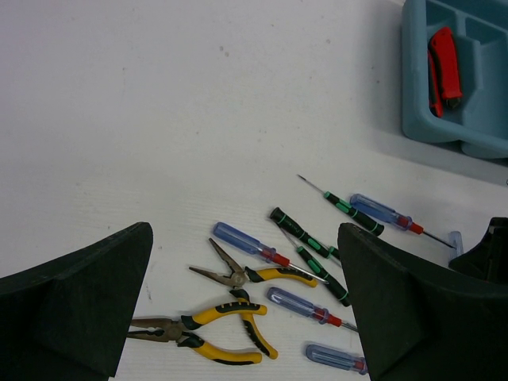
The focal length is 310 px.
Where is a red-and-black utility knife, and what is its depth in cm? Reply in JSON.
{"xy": [441, 45], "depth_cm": 51.8}
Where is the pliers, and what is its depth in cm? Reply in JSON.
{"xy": [157, 329], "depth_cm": 33.4}
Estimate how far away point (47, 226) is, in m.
0.327
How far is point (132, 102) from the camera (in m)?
0.384
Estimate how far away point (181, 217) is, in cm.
37.1
